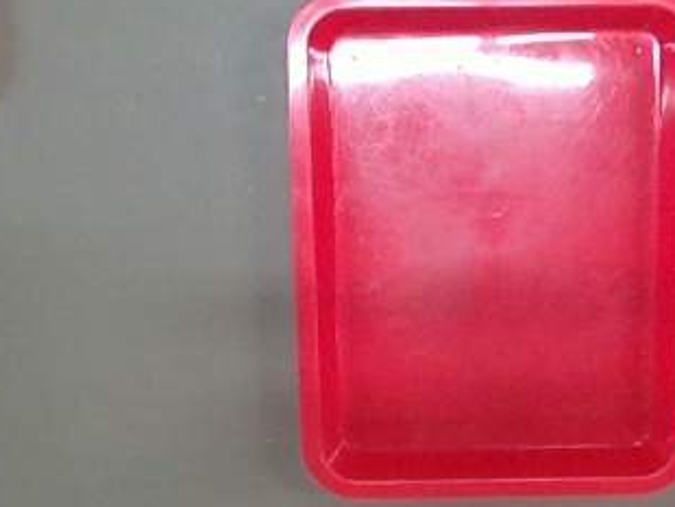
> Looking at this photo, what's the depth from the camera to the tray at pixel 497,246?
0.561 m.
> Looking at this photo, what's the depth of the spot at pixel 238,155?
0.574 m.
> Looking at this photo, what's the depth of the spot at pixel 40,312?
0.604 m.
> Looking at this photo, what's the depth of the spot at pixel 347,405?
0.588 m.
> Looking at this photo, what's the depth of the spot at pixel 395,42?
0.551 m.
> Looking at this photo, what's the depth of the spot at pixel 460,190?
0.559 m.
